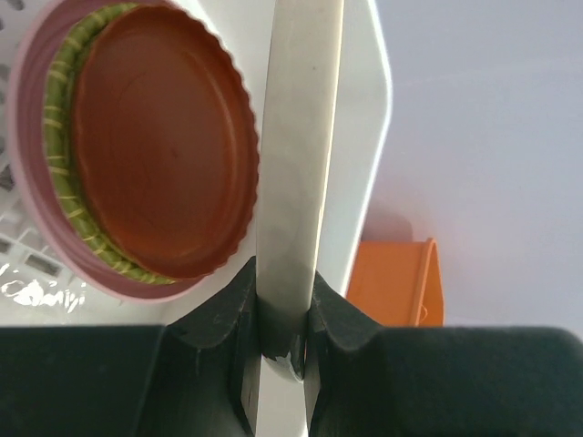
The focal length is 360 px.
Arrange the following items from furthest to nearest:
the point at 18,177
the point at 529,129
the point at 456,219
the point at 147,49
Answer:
the point at 456,219
the point at 529,129
the point at 147,49
the point at 18,177

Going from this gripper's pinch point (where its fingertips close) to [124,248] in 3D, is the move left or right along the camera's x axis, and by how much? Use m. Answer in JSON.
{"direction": "left", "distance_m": 0.086}

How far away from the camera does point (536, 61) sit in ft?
1.152

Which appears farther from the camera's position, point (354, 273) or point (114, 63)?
point (354, 273)

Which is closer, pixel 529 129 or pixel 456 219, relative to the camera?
pixel 529 129

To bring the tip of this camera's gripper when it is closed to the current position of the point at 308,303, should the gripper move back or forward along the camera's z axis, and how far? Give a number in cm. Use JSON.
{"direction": "back", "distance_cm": 5.2}

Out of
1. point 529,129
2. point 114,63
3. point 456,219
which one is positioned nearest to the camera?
point 114,63

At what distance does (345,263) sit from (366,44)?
0.609 feet

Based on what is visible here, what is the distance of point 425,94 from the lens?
427mm

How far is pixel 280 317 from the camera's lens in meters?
0.102

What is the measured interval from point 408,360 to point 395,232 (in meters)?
0.736

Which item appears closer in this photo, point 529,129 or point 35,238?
point 35,238

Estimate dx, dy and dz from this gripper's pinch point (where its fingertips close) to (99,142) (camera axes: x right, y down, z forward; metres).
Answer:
(-0.096, -0.060, 0.037)

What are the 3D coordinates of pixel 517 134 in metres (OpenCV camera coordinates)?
(0.285, -0.107, 0.431)

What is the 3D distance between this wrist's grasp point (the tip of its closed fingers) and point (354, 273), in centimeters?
53.1

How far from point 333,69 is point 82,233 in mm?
152

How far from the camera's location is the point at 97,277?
19.0 centimetres

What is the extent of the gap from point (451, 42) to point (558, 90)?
0.124 metres

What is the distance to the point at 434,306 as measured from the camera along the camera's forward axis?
873mm

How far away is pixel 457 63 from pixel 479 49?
0.024 metres

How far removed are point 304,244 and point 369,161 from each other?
0.229 meters

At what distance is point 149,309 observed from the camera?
291 mm

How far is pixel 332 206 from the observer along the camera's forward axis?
29.5 cm

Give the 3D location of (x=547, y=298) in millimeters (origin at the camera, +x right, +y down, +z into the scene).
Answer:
(566, 164, 760)

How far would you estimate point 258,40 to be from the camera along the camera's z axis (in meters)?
0.326

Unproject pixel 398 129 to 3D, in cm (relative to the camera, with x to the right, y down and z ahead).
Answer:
(15.7, -12.7, 49.1)

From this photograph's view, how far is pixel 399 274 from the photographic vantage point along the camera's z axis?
0.612m
